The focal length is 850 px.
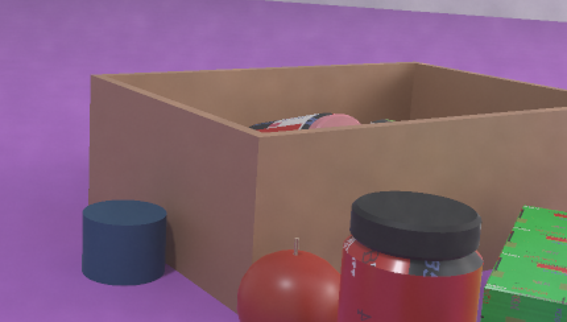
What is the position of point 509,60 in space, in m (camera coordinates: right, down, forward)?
(0.539, -0.244, 2.093)

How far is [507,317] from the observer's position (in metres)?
0.465

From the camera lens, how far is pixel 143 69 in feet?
5.262

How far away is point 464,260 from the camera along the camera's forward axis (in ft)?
1.199

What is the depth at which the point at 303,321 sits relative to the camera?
46.9cm

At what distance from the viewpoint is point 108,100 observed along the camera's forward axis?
0.689 m

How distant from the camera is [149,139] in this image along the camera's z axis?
0.633m

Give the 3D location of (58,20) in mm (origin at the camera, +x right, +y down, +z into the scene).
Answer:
(-687, -429, 2521)

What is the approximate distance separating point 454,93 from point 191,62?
3.072 feet

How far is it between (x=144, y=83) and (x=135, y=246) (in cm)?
20.6

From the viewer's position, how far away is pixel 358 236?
1.216ft

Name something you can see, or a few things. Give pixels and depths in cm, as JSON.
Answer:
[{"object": "cylinder", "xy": [124, 242], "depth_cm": 57.3}, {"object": "jar", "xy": [405, 318], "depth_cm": 36.0}]

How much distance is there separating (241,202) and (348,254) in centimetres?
17.1

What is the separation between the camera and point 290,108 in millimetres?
839
